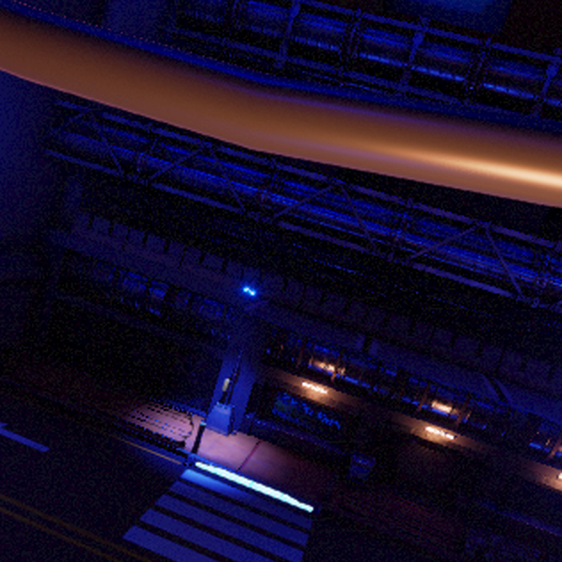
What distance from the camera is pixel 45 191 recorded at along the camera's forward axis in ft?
78.0

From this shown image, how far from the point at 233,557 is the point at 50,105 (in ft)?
59.4

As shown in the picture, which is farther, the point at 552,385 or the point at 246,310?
the point at 552,385

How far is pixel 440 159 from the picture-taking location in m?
0.98

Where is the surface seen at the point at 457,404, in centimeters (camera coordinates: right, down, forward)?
(670, 483, 2171)

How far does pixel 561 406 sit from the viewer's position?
1858cm

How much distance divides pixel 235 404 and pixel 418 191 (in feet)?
54.2

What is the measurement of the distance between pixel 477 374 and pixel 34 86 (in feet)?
62.5

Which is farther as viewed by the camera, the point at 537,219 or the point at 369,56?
the point at 537,219

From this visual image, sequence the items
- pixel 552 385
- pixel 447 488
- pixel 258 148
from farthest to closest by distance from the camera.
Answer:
pixel 447 488 > pixel 552 385 > pixel 258 148

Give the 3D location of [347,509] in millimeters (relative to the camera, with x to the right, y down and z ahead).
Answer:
(2277, 7961, 19026)

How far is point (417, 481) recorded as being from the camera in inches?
886

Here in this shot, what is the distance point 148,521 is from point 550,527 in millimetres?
15584

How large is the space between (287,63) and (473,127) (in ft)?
84.6

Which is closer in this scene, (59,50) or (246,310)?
(59,50)

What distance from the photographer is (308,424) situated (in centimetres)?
2337

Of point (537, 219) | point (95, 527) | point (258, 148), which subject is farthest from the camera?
point (537, 219)

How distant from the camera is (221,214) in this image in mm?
23090

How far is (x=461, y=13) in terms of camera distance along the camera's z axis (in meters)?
32.6

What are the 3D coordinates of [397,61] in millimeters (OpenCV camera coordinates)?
(4504, -8460, 23844)

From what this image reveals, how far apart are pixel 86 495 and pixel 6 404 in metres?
6.05

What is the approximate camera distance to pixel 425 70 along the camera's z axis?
23.7 meters

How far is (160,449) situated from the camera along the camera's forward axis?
19661 millimetres
